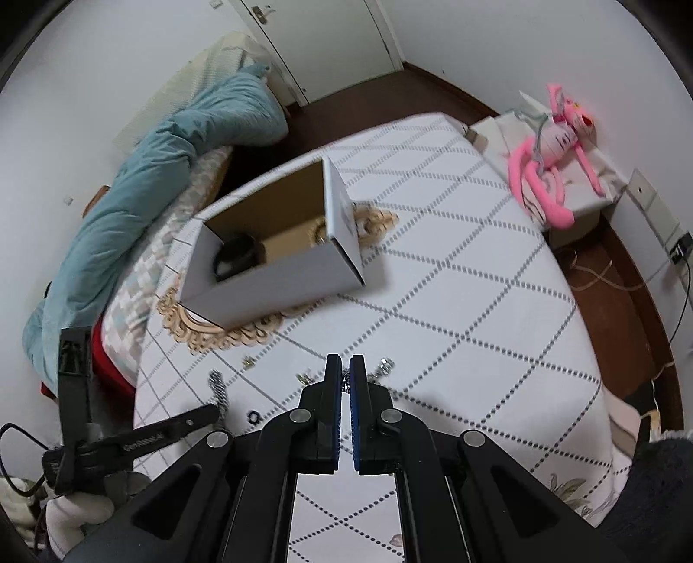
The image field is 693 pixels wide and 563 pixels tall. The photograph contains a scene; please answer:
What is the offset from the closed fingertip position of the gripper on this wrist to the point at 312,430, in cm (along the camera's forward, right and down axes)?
(-5.8, -1.1, 0.3)

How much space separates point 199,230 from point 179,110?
2.189m

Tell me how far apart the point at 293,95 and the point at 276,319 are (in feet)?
7.407

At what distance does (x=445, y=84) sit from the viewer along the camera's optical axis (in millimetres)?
1147

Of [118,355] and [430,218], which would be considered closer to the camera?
[430,218]

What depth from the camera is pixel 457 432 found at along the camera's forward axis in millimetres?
157

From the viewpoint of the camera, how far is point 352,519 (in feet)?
0.492

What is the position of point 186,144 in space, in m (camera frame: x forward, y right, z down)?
(0.602, -0.470, -0.447)

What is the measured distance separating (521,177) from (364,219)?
1.635 ft

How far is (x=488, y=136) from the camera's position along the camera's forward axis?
587 millimetres

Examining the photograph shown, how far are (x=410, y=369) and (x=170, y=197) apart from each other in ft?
2.280

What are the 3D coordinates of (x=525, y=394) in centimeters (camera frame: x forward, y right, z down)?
(14.8, 12.9, 7.1)

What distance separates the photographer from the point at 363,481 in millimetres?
164

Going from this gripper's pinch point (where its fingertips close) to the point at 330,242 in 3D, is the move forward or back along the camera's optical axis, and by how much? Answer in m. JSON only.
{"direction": "forward", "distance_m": 0.061}

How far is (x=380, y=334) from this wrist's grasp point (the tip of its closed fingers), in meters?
0.092

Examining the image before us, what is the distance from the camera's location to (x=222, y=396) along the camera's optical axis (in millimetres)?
249

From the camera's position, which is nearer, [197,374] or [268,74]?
[197,374]

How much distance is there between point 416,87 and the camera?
133.1 cm

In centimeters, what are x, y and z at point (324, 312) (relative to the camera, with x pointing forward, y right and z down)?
(24.8, -1.9, 1.6)

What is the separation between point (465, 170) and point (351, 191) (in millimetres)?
142

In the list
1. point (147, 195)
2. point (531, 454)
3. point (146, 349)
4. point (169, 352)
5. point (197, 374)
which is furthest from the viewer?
point (147, 195)

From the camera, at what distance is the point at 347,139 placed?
15.23 inches

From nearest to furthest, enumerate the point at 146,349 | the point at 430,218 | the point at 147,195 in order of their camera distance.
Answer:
1. the point at 430,218
2. the point at 146,349
3. the point at 147,195

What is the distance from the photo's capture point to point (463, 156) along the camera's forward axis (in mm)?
274

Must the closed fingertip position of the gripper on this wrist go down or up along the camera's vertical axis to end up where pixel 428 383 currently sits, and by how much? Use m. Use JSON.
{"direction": "down", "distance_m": 0.029}

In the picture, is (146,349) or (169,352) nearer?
(169,352)

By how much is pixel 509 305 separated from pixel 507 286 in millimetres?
17
